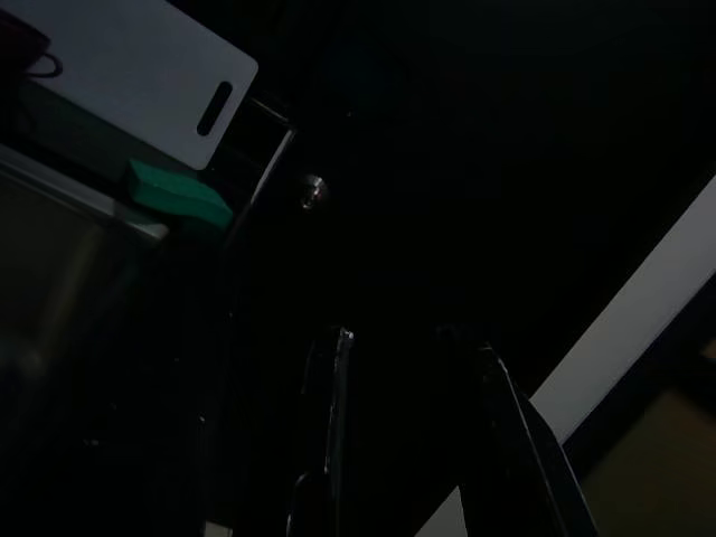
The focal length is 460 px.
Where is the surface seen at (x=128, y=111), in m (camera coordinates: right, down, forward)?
(-0.311, -0.203, 0.596)

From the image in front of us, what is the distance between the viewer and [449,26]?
723 mm

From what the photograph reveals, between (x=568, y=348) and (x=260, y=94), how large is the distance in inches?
28.14

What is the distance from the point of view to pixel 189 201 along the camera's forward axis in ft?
1.537

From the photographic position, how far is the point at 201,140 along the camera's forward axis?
2.070ft

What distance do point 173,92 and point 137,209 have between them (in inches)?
9.78

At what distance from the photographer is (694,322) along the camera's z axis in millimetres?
806

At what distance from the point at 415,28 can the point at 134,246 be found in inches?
21.57

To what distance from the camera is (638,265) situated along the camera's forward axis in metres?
0.844

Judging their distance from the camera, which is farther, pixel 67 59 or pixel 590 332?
pixel 590 332

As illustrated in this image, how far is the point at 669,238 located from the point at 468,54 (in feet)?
1.560

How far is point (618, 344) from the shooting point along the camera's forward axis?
2.738ft

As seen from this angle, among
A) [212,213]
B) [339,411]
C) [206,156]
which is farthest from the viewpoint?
[206,156]

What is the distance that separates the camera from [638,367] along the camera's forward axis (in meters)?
0.833

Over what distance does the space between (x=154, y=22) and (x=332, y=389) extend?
0.643 metres

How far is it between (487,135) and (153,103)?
20.93 inches

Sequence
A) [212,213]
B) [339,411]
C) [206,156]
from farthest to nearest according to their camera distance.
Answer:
[206,156], [212,213], [339,411]

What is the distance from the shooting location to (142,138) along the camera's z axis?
0.605 meters

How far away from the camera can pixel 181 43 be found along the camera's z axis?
1.936ft

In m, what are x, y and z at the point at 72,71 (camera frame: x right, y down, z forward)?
(-0.355, -0.236, 0.548)

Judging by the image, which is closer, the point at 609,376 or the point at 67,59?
the point at 67,59

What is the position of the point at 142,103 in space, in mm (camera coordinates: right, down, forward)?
(-295, -215, 602)

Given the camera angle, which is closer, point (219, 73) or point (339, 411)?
point (339, 411)
